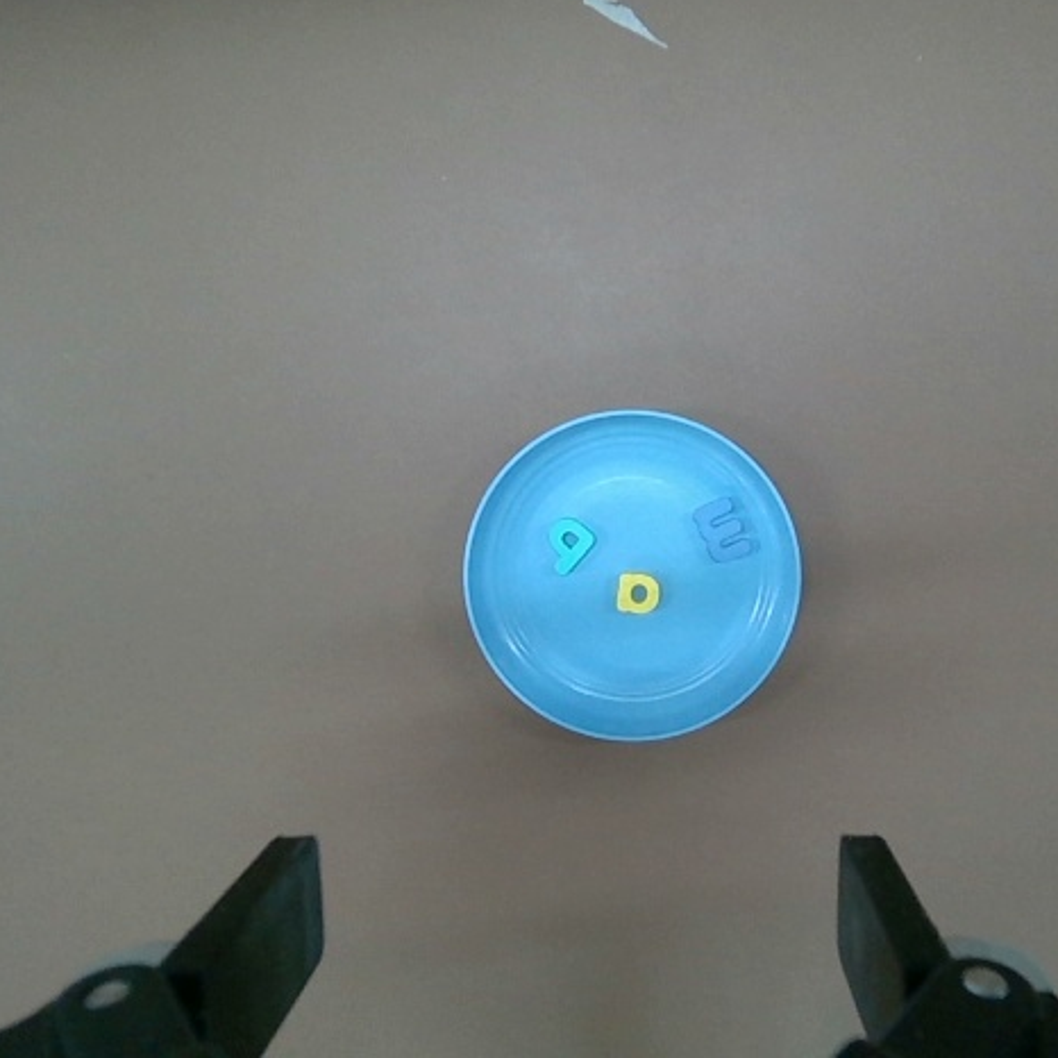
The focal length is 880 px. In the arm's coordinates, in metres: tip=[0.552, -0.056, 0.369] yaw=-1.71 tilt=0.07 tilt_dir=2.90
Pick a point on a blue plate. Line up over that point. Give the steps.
Blue plate: at (634, 568)
Going straight down, the gripper lands at: (625, 528)
Gap right in the image ≈ 0.005 m
Gap up in the image ≈ -0.024 m
Image right, in the arm's axes = (cos(yaw), sin(yaw)) = (cos(-1.71), sin(-1.71)) = (-0.139, -0.990)
Image up, in the arm's axes = (-sin(yaw), cos(yaw)) = (0.990, -0.139)
Move = gap right × image right + gap up × image up = 0.005 × (-0.139, -0.990) + (-0.024) × (0.990, -0.139) = (-0.024, -0.002) m
New position = tip + move = (0.552, -0.056) + (-0.024, -0.002) = (0.528, -0.058) m
Length of the move = √((-0.024)² + (-0.002)²) = 0.024 m
Lined up to begin with (within 0.02 m)? 0.024 ≥ 0.02, so no
